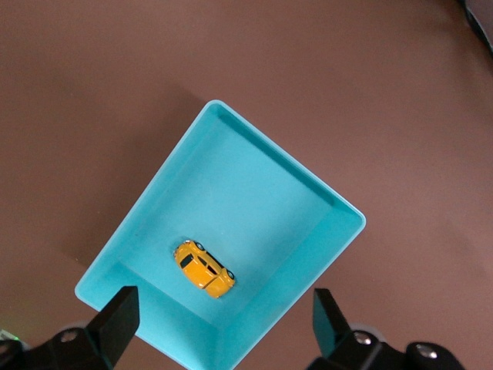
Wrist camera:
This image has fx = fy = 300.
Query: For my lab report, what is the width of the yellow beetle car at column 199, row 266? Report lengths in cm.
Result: Roughly 4.8 cm.
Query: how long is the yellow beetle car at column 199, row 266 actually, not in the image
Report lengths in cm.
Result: Approximately 10.5 cm.
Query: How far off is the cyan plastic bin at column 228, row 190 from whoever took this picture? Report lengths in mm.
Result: Maybe 464 mm.
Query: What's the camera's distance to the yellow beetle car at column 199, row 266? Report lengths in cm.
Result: The yellow beetle car at column 199, row 266 sits about 45.9 cm away.
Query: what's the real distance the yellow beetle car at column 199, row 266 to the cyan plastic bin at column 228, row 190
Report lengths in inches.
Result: I get 4.9 in.
